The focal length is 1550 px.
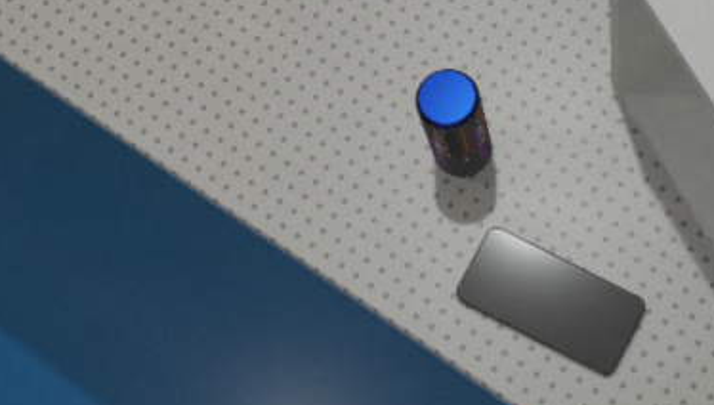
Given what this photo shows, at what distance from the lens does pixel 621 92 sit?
4.440 ft

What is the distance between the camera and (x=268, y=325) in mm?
2204

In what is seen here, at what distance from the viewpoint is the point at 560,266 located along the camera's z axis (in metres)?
1.323

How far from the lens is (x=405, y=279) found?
1.351 meters

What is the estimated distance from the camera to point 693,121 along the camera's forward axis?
1335mm

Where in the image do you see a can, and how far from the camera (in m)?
[455, 123], 1.244 m

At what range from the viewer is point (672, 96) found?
1.344 meters

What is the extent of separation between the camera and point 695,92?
134.2 centimetres

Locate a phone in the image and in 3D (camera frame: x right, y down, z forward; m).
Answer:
[550, 300], at (0.165, 0.084, 1.316)

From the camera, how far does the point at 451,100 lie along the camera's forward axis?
1.249 m
